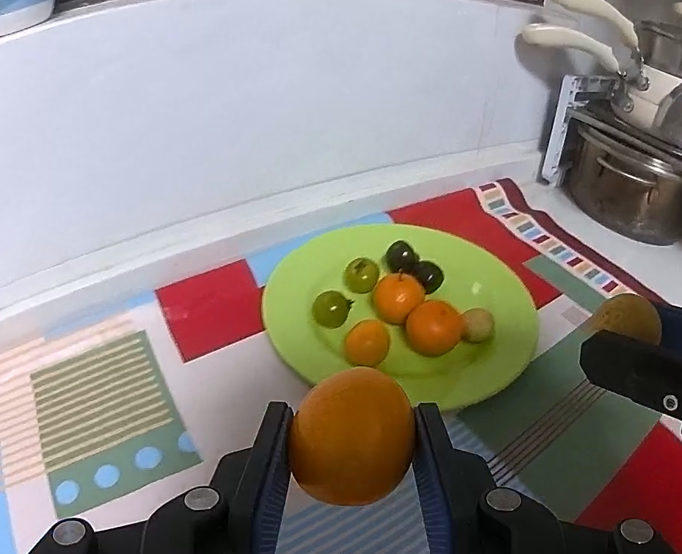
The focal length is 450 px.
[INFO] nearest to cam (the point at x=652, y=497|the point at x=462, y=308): the point at x=652, y=497
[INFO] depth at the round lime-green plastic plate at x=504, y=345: 12 inches
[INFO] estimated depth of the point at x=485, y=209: 20 inches
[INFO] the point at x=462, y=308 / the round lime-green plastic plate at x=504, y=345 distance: 2 inches
